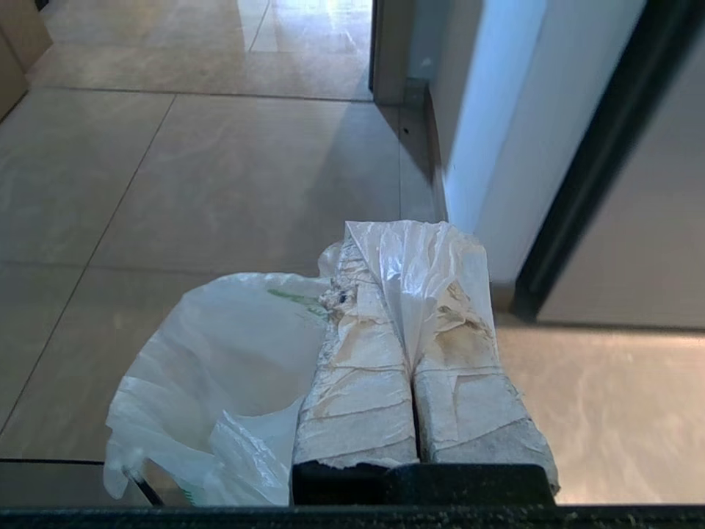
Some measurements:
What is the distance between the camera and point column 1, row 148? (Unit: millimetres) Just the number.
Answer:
1159
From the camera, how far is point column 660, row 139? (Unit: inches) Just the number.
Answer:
21.6
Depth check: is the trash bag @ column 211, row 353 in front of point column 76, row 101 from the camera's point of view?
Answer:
Yes.
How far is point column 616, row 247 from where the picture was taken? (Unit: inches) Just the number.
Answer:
27.2
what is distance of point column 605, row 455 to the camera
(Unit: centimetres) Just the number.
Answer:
72.5
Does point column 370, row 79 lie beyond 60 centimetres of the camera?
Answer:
Yes.
